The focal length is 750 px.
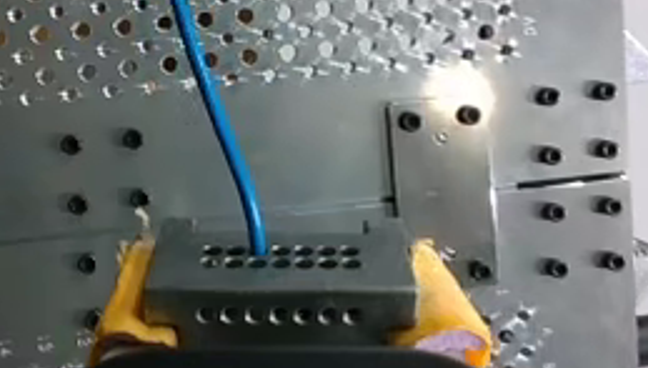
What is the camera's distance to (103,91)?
0.364 m

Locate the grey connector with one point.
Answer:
[281, 279]

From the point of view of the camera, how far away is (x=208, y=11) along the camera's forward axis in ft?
1.198

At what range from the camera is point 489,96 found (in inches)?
15.44

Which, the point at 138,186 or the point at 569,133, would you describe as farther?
the point at 569,133

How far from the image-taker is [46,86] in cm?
35.9

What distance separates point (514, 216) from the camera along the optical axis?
0.404m

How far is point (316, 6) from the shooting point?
374mm

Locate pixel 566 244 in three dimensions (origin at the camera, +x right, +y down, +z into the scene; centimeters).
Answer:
(12.7, 3.1, 41.0)

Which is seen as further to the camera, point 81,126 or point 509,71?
point 509,71

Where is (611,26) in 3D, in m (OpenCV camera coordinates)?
(0.146, -0.081, 0.396)

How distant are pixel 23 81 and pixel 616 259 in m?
0.318

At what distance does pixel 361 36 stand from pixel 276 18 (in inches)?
1.72

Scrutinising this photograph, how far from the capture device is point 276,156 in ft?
1.250

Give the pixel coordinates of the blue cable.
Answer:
(191, 33)

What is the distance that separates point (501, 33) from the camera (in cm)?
38.8

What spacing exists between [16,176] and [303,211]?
5.71 inches

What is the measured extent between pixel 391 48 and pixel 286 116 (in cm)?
6.3
